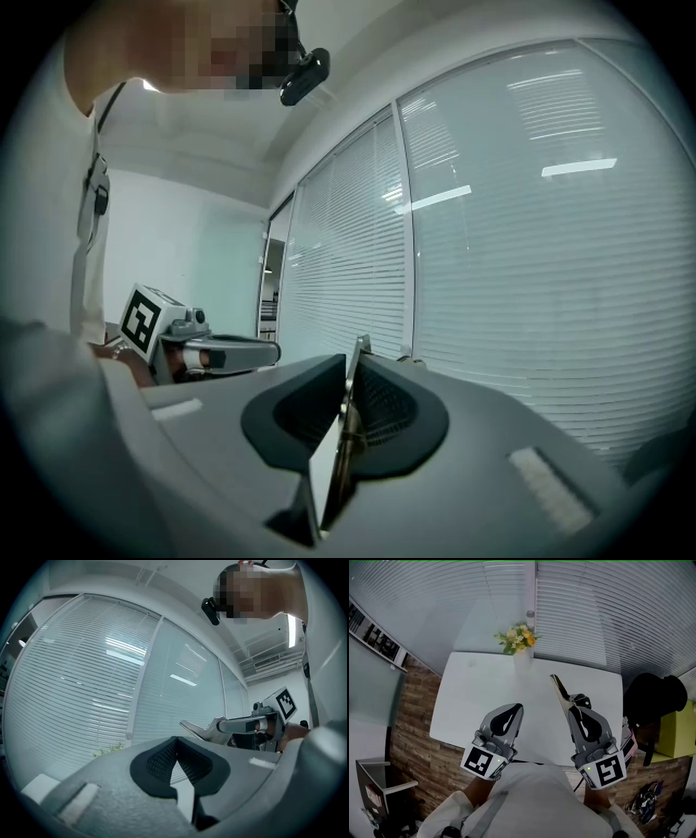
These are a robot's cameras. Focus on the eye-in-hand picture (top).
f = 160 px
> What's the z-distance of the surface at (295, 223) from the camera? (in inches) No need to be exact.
52 inches
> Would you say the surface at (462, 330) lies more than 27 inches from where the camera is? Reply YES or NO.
NO
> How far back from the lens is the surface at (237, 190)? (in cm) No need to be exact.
191 centimetres
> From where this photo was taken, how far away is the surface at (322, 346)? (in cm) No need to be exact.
78 centimetres
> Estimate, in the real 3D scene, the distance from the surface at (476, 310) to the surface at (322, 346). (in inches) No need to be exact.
27 inches
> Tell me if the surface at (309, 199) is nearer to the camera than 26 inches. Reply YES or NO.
NO
